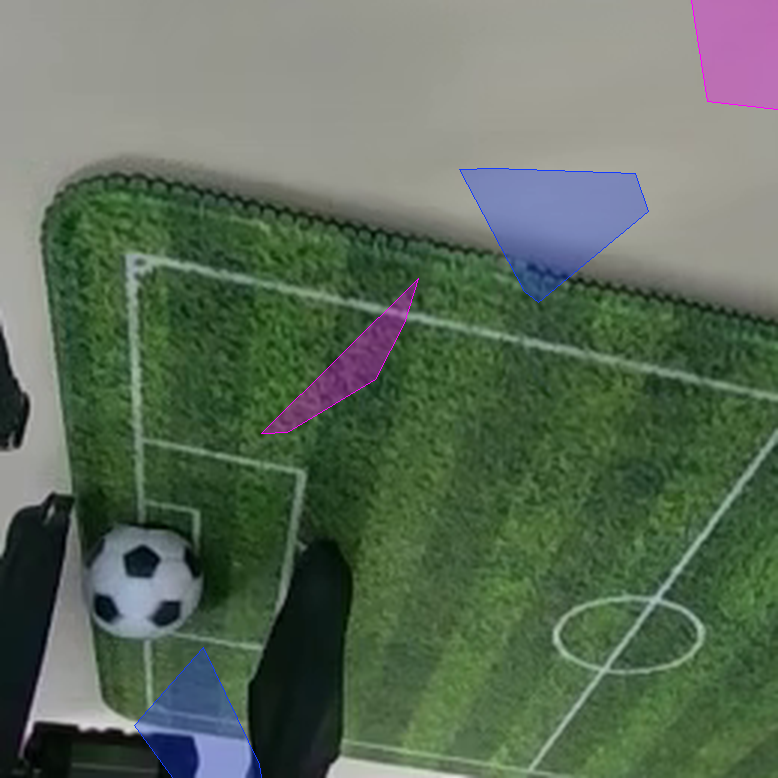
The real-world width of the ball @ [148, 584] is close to 2 cm.
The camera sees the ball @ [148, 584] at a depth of 23 cm.
